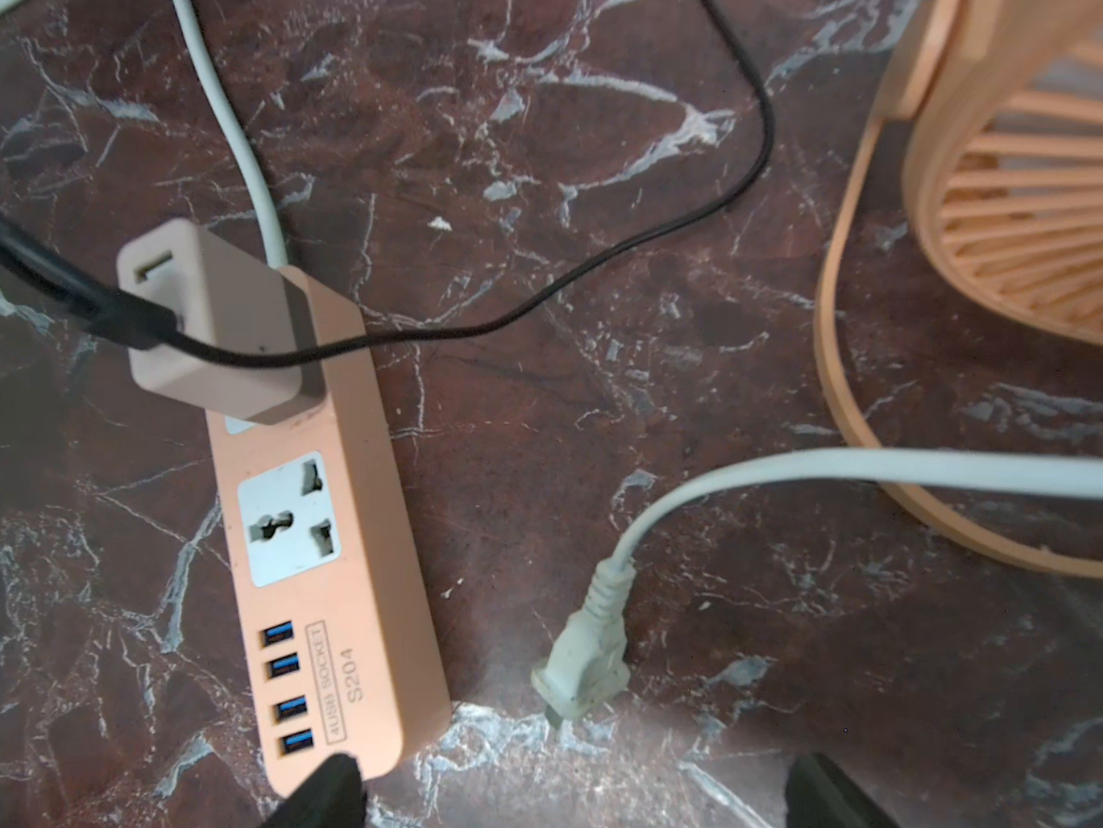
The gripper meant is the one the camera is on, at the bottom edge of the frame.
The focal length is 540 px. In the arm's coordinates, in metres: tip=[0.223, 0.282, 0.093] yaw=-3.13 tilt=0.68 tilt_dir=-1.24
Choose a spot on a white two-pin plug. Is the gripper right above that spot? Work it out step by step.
White two-pin plug: pixel (586, 658)
Spot straight below the gripper: (639, 690)
Error right in the image ~ -0.011 m
Error up in the image ~ 0.013 m
Image right, in the arm's axes = (cos(yaw), sin(yaw)) = (cos(-3.13), sin(-3.13)) = (-1.000, -0.012)
Image up, in the arm's axes = (-sin(yaw), cos(yaw)) = (0.012, -1.000)
Move = error right * image right + error up * image up = -0.011 * (-1.000, -0.012) + 0.013 * (0.012, -1.000) = (0.011, -0.013) m
Target = tip + move = (0.223, 0.282) + (0.011, -0.013) = (0.234, 0.269) m
Length of the move = sqrt(0.011**2 + (-0.013)**2) = 0.017 m
Lined up (within 0.02 m)? 0.017 < 0.02, so yes
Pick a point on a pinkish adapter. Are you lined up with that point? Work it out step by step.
Pinkish adapter: pixel (213, 323)
Spot straight below the gripper: (639, 690)
Error right in the image ~ -0.097 m
Error up in the image ~ 0.092 m
Image right, in the arm's axes = (cos(yaw), sin(yaw)) = (cos(-3.13), sin(-3.13)) = (-1.000, -0.012)
Image up, in the arm's axes = (-sin(yaw), cos(yaw)) = (0.012, -1.000)
Move = error right * image right + error up * image up = -0.097 * (-1.000, -0.012) + 0.092 * (0.012, -1.000) = (0.098, -0.091) m
Target = tip + move = (0.223, 0.282) + (0.098, -0.091) = (0.321, 0.191) m
Length of the move = sqrt(0.098**2 + (-0.091)**2) = 0.134 m
Lined up (within 0.02 m)? 0.134 >= 0.02, so no
